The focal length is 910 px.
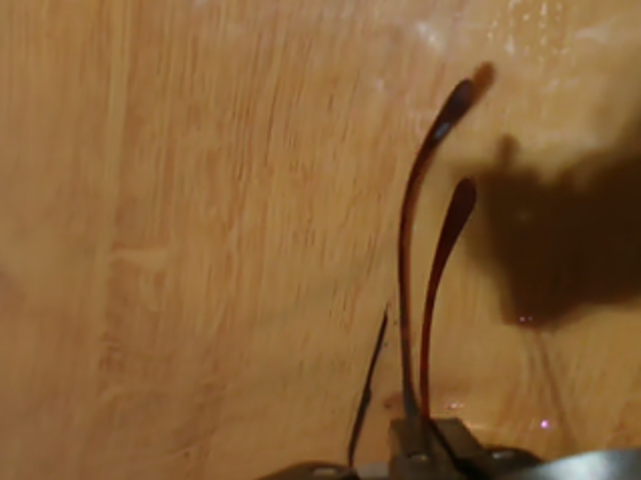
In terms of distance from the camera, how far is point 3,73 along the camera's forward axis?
0.31m

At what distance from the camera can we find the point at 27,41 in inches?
11.91

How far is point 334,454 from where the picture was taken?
0.34m

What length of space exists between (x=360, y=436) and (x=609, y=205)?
0.12 meters

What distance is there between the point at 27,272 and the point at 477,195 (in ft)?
0.57

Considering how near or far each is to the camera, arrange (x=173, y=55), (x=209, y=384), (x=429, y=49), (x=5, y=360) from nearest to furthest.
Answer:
(x=429, y=49)
(x=173, y=55)
(x=209, y=384)
(x=5, y=360)

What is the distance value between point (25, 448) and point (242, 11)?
0.724ft

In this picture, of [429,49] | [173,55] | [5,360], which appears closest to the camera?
[429,49]

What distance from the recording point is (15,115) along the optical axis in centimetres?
31.7

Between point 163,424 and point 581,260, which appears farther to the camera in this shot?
point 163,424

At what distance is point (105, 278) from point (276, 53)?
0.11m

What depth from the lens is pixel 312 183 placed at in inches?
11.72

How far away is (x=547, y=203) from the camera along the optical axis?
28.0 centimetres

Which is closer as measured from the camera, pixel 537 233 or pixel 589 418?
pixel 537 233

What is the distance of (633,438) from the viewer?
0.31 m

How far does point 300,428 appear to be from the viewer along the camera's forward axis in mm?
342

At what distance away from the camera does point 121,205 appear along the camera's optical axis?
1.055ft

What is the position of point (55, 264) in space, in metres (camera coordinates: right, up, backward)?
(-0.101, -0.009, -0.341)

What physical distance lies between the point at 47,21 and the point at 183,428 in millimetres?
164

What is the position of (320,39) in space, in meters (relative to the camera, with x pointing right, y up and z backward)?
(0.000, 0.061, -0.276)

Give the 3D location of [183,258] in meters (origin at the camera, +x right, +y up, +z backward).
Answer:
(-0.049, -0.007, -0.324)

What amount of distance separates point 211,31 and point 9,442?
0.21 metres

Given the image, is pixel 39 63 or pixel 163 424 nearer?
pixel 39 63
